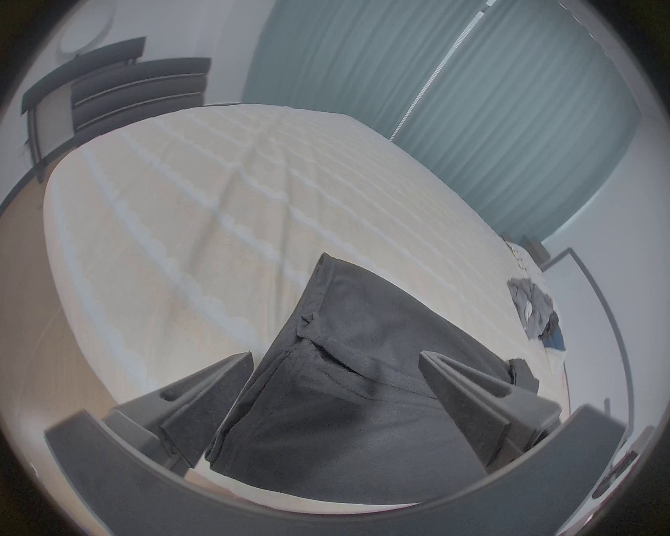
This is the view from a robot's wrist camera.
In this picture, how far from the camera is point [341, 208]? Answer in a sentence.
Point [341, 208] is at a depth of 27.5 centimeters.
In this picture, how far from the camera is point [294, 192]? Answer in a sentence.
Point [294, 192] is at a depth of 24.8 centimeters.
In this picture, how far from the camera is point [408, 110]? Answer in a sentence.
Point [408, 110] is at a depth of 102.4 centimeters.
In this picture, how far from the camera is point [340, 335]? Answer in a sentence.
Point [340, 335] is at a depth of 15.2 centimeters.
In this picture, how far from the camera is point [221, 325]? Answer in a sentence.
Point [221, 325] is at a depth of 12.3 centimeters.
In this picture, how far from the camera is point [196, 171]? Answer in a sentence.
Point [196, 171] is at a depth of 19.1 centimeters.
